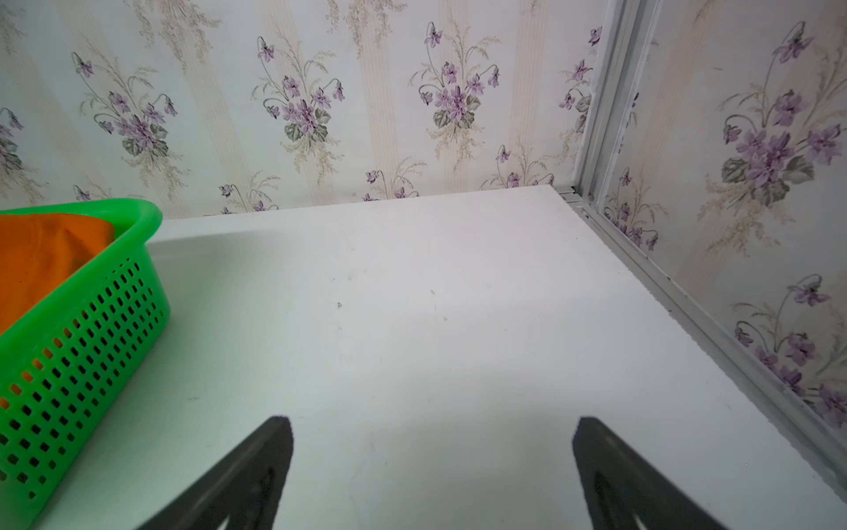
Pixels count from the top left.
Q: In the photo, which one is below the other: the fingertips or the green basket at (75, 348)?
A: The fingertips
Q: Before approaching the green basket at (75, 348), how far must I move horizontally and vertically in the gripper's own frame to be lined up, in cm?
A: left by 22.6, then down by 4.2
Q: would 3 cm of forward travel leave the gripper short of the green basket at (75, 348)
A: Yes
